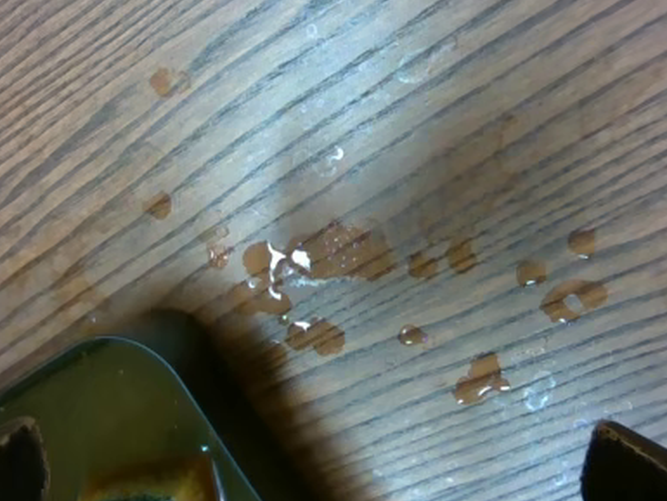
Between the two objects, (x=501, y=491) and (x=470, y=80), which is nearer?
(x=470, y=80)

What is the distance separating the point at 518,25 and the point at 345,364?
13.0 centimetres

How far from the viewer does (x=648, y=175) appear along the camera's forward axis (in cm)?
18.2

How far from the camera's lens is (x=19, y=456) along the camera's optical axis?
0.086 m

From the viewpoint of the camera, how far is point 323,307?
20.7cm

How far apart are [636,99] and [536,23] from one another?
0.129 ft

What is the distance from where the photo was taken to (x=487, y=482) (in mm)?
217

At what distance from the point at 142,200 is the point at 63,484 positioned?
13.4 centimetres

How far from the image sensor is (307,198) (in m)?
0.197

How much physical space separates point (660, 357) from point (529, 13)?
124 mm

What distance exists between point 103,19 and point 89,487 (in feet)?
0.599

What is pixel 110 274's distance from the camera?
0.214 metres

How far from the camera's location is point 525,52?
0.177 meters

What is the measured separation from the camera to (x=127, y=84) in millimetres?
194

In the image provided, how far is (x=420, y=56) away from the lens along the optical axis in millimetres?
181

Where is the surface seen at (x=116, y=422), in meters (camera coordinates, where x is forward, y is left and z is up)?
(0.228, 0.089, -0.070)

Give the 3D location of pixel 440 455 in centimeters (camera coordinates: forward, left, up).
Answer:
(21.6, -4.1, -7.8)

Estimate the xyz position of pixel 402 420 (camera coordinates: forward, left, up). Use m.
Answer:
(0.214, -0.026, -0.064)

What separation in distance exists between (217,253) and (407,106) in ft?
0.280
